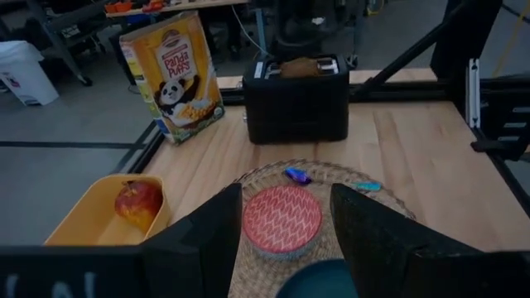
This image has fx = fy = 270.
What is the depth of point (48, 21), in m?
2.988
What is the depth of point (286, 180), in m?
0.536
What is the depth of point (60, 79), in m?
3.483
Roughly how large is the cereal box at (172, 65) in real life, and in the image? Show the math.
Physical size ≈ 26.6 cm
Opposite edges: (156, 23), (197, 132)
Size in the image = √((197 - 156)² + (132 - 23)²) = 116 px
